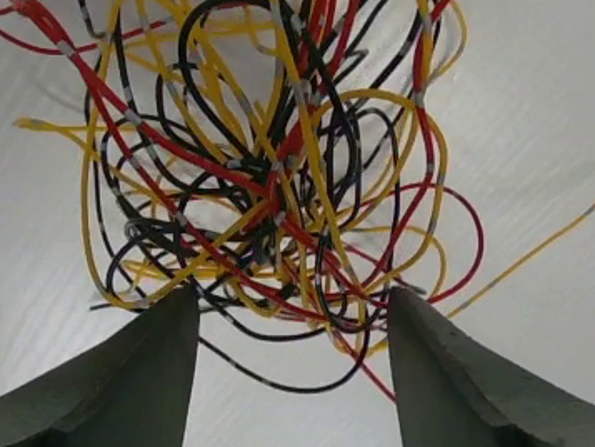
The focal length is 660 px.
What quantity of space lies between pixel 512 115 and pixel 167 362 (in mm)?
152

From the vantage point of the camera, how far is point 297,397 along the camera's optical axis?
0.874 ft

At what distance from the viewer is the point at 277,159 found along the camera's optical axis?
18.6cm

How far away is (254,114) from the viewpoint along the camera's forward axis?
0.196 metres

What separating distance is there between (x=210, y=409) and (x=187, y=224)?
0.302 ft

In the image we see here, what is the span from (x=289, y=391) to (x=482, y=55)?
14.7cm

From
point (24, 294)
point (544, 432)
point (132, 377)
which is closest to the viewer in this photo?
point (544, 432)

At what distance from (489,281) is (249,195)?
0.106 m

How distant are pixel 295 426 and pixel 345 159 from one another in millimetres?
124

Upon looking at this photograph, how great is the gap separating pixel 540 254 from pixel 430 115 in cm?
7.6

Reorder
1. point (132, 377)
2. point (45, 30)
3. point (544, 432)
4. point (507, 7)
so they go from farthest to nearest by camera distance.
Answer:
point (507, 7) > point (45, 30) > point (132, 377) > point (544, 432)

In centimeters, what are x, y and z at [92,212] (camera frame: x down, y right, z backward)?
(-0.3, -6.6, -21.2)

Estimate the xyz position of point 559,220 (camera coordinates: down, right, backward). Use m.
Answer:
(-0.001, 0.096, -0.240)

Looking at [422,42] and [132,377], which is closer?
[132,377]

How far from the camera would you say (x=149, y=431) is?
0.100m

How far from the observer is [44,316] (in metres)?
0.229

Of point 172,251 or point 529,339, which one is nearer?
point 172,251

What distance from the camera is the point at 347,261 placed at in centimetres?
21.8

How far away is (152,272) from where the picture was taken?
8.68 inches

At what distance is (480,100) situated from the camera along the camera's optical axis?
0.211 meters

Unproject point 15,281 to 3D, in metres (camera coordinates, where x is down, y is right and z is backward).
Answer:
(0.019, -0.095, -0.221)

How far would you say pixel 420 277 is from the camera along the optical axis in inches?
9.62

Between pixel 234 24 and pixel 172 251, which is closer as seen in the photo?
pixel 234 24
